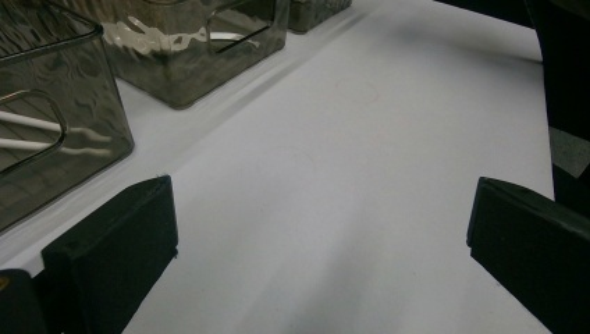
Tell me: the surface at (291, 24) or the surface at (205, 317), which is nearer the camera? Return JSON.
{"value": "surface at (205, 317)"}
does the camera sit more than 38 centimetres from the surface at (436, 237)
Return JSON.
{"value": false}
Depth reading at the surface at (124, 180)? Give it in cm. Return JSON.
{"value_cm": 17.9}
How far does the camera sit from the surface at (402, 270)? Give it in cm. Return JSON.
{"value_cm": 16.2}
